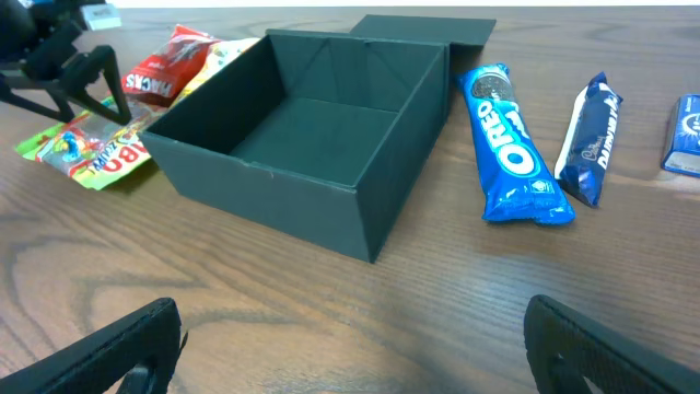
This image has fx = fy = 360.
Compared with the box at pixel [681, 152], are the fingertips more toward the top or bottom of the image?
Bottom
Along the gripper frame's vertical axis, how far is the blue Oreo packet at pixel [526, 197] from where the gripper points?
Down: 3.0 cm
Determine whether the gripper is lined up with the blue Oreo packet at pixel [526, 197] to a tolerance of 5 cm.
No
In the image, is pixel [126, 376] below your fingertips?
Yes
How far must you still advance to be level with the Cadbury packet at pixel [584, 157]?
17.9 cm
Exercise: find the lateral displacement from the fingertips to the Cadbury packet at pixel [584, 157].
Right: 17.5 cm
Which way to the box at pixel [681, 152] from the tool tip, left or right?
Right
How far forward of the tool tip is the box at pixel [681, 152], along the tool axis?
17.9 cm
